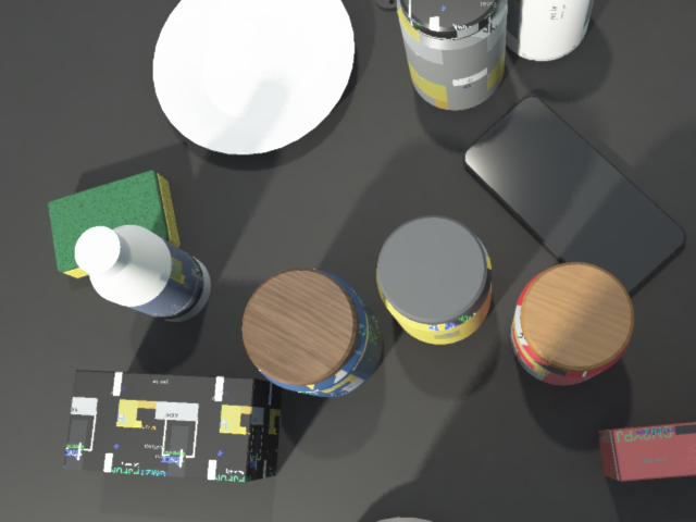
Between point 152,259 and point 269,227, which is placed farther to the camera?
point 269,227

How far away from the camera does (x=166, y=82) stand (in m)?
0.62

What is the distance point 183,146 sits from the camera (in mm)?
620

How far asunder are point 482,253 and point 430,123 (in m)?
0.17

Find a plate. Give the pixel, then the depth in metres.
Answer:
[251,70], 0.620 metres

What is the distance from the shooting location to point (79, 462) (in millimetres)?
501

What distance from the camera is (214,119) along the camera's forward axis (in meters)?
0.61

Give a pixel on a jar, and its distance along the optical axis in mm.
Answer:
(311, 333), 461 mm

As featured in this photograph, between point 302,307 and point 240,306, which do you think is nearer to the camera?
point 302,307

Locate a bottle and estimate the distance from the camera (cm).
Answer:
(144, 272), 49.2 cm

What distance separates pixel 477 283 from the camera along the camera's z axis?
45.5 centimetres

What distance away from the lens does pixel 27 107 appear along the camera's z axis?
2.148 feet

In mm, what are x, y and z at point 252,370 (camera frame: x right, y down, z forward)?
(-71, 82, 569)

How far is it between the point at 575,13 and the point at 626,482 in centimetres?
31.8

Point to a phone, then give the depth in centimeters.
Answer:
[572,195], 54.8 centimeters

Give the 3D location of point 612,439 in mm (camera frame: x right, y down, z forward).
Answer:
(160, 108, 459)

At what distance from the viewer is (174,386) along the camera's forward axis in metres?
0.50

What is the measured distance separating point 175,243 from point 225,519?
0.688 ft

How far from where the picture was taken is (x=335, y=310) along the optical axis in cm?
46.2

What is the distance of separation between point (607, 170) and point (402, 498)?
0.902 feet

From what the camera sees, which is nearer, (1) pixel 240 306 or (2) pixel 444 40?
(2) pixel 444 40
